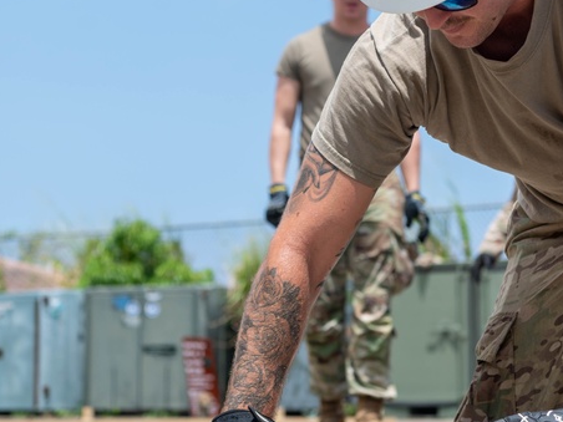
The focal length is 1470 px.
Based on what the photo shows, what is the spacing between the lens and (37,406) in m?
14.3

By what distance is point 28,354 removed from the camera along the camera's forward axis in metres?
14.4

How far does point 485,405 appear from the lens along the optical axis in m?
3.09

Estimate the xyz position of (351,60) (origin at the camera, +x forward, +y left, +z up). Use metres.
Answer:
(2.86, -0.14, 0.29)

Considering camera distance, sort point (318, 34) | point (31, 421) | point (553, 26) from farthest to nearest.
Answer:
point (31, 421)
point (318, 34)
point (553, 26)

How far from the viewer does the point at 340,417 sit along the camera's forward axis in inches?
274

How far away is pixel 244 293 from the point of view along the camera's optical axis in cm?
1296

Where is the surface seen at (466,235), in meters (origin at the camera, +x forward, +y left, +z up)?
(13.97, -1.75, -0.24)

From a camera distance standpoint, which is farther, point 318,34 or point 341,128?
point 318,34

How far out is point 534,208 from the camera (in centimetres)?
323

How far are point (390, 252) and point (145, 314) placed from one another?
7.33 meters

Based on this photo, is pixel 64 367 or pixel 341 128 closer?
pixel 341 128

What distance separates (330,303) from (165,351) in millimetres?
6822

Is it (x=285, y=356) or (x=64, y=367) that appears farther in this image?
(x=64, y=367)

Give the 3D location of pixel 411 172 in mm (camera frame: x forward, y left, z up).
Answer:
(7150, -631, 187)

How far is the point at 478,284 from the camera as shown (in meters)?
11.8

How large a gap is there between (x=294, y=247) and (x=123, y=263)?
1357cm

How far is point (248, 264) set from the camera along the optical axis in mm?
13683

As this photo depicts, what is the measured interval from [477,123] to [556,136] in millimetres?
155

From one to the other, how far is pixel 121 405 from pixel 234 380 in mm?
11348

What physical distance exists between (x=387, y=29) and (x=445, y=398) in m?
9.26

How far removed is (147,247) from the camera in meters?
16.3

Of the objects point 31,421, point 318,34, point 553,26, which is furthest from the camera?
point 31,421
